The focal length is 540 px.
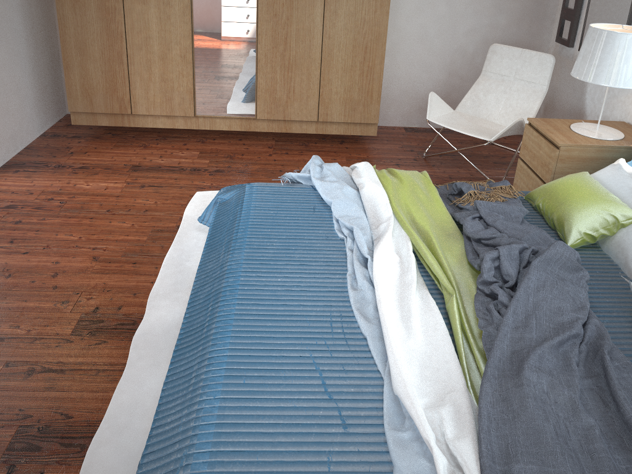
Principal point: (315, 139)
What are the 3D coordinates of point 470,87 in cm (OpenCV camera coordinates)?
(127, -43, 444)

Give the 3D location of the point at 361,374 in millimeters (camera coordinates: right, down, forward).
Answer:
(132, 686, 1571)

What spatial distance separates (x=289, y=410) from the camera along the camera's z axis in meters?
1.44

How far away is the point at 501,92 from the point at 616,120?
0.77m

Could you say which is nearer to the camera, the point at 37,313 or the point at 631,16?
the point at 37,313

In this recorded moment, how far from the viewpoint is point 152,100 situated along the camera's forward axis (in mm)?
3779

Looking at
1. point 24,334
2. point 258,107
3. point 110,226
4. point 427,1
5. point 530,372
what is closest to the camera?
point 530,372

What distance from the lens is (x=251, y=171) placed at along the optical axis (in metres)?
3.56

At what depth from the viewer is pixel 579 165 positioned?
2.91 metres

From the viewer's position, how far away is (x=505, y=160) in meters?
3.97

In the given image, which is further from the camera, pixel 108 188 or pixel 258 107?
pixel 258 107

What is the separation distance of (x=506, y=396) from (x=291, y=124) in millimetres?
2737

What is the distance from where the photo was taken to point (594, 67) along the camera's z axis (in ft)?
9.30

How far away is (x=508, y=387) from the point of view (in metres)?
1.38

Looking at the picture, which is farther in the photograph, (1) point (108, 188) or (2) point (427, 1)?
(2) point (427, 1)

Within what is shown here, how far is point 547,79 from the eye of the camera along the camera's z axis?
3.68 m

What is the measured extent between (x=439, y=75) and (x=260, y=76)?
1542mm

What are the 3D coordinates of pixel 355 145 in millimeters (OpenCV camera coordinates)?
(302, 46, 4091)

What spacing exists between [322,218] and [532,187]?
144 cm

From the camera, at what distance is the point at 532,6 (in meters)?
4.22

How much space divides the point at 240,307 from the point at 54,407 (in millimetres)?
681

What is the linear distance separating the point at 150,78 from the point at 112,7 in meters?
0.52

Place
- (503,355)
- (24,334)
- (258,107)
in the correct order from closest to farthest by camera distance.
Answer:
(503,355) < (24,334) < (258,107)
